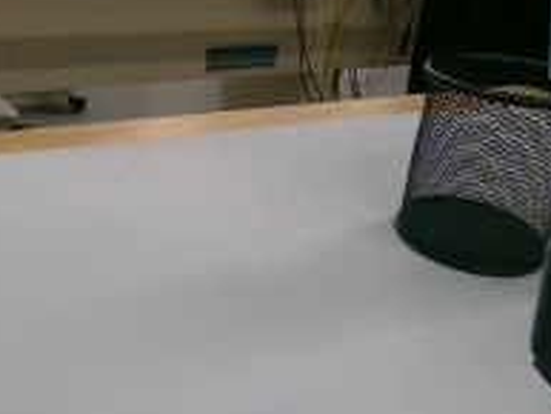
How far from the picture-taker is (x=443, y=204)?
0.351 meters

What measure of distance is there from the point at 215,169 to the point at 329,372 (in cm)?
20.1

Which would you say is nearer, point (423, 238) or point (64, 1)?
point (423, 238)

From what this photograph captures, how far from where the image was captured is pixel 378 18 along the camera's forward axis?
5.976 ft

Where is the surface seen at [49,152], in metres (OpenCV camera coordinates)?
(-0.160, -0.039, 0.421)

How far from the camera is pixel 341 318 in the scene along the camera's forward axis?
302 millimetres

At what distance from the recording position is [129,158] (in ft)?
1.411

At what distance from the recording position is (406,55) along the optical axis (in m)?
1.936

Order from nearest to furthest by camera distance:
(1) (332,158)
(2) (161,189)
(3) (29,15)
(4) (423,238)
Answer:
(4) (423,238) < (2) (161,189) < (1) (332,158) < (3) (29,15)

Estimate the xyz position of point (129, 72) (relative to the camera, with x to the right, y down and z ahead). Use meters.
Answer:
(-0.369, -0.339, 1.529)

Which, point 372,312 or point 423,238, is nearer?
point 372,312

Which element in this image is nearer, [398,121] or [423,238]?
[423,238]

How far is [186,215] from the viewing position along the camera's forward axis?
1.211 ft

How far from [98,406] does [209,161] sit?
24.3cm

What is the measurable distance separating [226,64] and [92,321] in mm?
1443

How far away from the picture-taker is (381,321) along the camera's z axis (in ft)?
0.996

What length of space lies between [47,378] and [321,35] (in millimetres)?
1621

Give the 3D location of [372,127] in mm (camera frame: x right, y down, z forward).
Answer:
(80, -68, 551)

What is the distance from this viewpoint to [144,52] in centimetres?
152.2

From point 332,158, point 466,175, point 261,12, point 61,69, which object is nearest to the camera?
point 466,175

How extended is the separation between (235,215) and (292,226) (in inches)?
1.36

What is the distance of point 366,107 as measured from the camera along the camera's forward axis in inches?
26.15

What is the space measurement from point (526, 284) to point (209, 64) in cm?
137.3
